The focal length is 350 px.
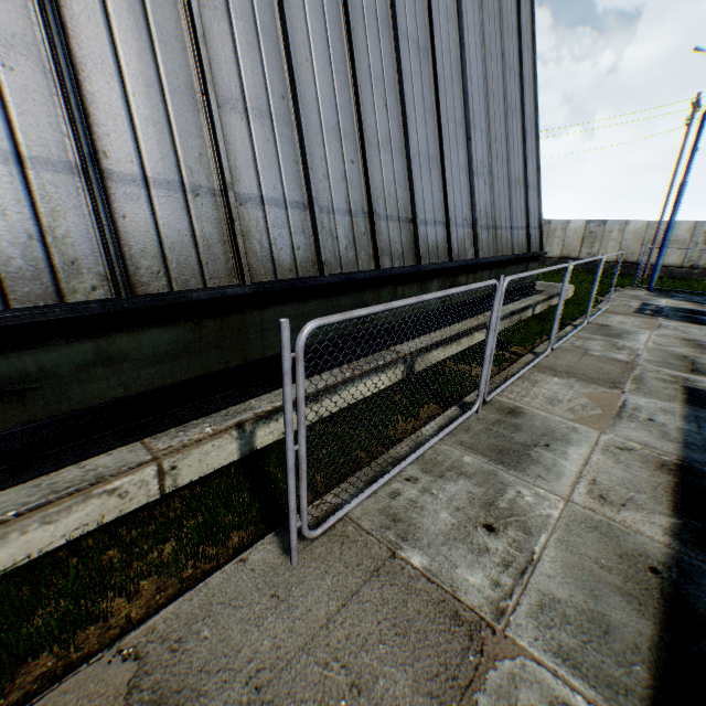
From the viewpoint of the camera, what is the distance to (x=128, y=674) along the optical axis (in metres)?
2.34

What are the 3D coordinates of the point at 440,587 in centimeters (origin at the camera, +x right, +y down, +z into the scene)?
(74, 197, 296)

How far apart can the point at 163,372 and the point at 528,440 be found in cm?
500

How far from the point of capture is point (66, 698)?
221 centimetres

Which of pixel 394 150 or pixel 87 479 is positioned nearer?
pixel 87 479

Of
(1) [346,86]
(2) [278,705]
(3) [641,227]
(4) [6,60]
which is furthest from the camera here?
(3) [641,227]

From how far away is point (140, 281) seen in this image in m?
3.96

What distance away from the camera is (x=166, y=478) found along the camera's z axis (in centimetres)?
384

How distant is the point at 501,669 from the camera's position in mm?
2426

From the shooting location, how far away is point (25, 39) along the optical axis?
3.23 m

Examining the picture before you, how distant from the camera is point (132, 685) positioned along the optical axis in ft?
7.50

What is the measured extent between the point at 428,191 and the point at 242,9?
472 centimetres

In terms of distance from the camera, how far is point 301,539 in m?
3.37

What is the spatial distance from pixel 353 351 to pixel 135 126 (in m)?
4.50

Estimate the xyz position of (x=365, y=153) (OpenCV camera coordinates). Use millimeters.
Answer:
(229, -3591, 6367)

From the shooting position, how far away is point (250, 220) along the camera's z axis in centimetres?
490

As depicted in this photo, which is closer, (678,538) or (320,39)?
(678,538)

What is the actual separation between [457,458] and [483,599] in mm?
1880

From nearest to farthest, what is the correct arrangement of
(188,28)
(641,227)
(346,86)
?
(188,28)
(346,86)
(641,227)

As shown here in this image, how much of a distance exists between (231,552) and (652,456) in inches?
214

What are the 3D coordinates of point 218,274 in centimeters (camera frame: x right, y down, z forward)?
(-175, -103, 460)

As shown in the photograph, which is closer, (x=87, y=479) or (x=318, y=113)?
(x=87, y=479)

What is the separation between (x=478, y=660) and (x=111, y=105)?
5978 millimetres
